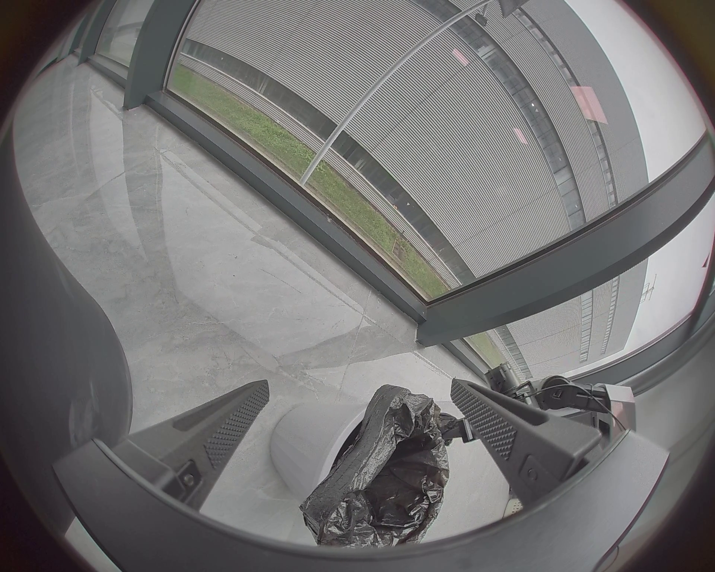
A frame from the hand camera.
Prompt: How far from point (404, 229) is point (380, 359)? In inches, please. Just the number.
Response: 16.3

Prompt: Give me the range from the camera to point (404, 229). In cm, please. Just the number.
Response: 59.4

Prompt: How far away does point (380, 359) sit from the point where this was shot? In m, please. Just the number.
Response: 0.566

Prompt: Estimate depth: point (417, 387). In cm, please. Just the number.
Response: 62.4

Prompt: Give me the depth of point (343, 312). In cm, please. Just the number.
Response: 54.9

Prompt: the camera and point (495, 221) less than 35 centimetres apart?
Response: No

